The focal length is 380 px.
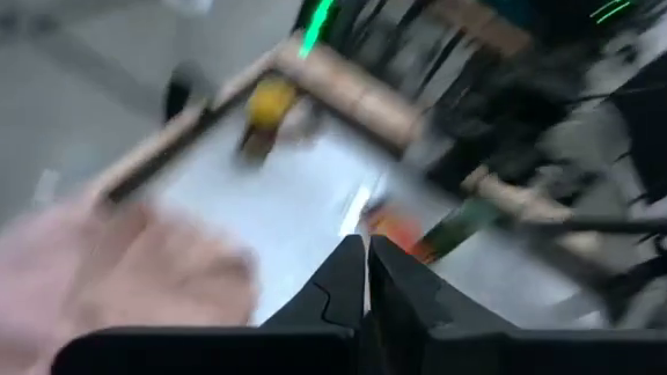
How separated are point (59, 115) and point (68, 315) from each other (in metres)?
1.482

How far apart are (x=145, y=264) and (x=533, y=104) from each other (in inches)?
17.89

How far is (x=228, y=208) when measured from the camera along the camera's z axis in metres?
0.484

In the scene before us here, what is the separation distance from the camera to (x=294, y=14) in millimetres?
2751

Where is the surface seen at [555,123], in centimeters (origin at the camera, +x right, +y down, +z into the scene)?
(24.9, -7.2, 41.7)

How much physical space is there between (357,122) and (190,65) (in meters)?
1.589

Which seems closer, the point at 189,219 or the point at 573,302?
the point at 189,219

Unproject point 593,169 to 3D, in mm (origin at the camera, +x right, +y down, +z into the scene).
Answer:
(287, -20, 410)

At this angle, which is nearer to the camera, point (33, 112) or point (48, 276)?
point (48, 276)

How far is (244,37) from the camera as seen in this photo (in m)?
2.318

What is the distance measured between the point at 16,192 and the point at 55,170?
13.6 centimetres

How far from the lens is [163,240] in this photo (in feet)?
1.277

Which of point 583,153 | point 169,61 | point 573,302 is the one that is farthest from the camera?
point 169,61

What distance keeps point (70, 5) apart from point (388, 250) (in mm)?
2439

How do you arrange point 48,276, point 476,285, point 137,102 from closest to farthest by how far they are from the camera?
point 48,276
point 476,285
point 137,102

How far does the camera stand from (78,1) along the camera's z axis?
193.1 centimetres

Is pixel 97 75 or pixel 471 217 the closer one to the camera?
pixel 471 217

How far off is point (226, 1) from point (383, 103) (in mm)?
2189

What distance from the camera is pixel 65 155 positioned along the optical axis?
137.0 cm

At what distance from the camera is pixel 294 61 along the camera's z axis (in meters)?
0.737

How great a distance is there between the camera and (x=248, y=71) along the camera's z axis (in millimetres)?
687

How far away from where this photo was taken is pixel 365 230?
552 millimetres

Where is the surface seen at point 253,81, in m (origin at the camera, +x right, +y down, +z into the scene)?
(-0.138, -0.182, 0.644)
